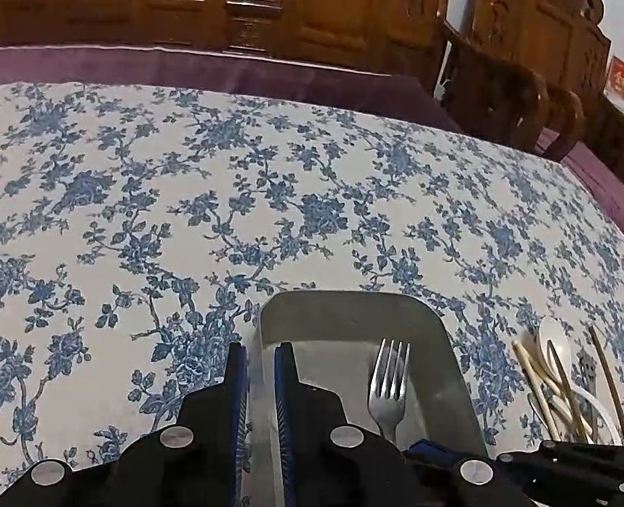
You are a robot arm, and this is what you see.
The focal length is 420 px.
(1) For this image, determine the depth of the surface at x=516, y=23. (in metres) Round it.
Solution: The depth is 1.17 metres.
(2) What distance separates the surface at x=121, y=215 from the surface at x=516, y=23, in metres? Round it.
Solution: Close to 1.45 metres.
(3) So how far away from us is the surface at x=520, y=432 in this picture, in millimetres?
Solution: The depth is 276 millimetres.
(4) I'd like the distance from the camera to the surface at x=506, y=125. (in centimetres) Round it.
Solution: Roughly 85 centimetres from the viewpoint.
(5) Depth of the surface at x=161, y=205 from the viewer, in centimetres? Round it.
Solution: Somewhere near 36 centimetres.
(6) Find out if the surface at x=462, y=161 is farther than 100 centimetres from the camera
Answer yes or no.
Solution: no
